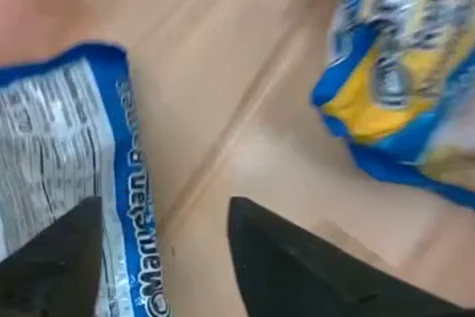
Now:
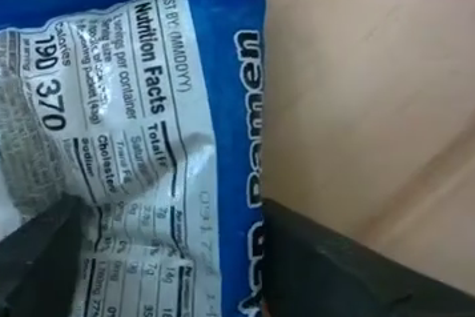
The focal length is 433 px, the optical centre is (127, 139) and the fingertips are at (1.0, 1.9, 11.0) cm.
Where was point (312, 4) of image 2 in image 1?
[153, 62]
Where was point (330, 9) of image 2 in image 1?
[163, 64]
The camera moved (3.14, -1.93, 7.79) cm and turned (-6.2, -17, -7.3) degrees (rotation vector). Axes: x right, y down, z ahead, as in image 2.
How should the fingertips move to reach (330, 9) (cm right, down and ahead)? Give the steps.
Match in image 1: (163, 64)
Lens distortion: small, but the point shifts too little to triangulate reliably
Estimated depth ≈ 9.7 cm
Right of the camera = (x - centre x) × depth / focal length = (330 - 127) × 9.7 / 433 = 4.5 cm
Down from the camera = (y - centre y) × depth / focal length = (9 - 139) × 9.7 / 433 = -2.9 cm
From the fingertips = (right, down, depth) - fingertips = (4.5, -2.9, 9.7) - (1.0, 1.9, 11.0) = (3.5, -4.8, -1.3) cm
Between the fingers? no
